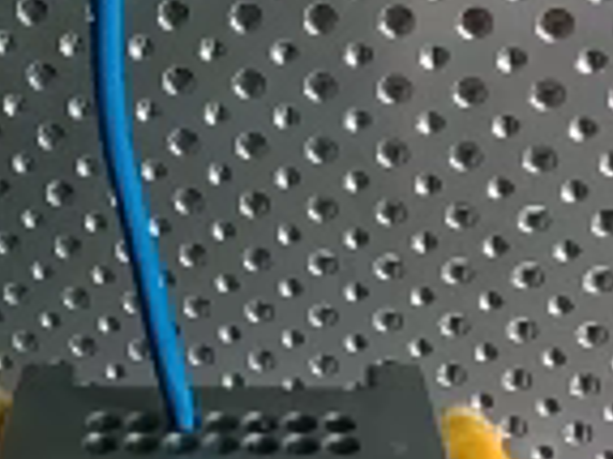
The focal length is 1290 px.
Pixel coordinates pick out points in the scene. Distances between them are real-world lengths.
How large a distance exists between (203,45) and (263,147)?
0.119 feet

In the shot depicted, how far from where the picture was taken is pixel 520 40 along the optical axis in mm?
341

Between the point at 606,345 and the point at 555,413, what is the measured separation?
0.103ft

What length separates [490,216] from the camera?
0.372 m

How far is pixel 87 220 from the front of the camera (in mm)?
393

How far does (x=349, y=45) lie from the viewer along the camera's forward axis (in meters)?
0.347

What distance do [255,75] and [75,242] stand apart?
0.086 meters

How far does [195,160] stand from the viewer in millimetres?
374

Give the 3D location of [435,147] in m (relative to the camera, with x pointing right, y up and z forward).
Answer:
(0.035, 0.023, 0.362)

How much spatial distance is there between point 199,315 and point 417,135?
0.316 ft

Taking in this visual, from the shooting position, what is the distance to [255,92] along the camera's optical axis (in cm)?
36.1

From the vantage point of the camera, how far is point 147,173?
37.9cm

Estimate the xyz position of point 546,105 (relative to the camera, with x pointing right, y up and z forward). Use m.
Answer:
(0.064, 0.033, 0.352)

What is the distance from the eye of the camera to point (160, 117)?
0.367 metres

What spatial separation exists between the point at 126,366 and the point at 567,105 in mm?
167

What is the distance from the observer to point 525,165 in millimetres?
361

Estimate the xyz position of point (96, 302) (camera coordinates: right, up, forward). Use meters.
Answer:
(-0.067, -0.023, 0.408)
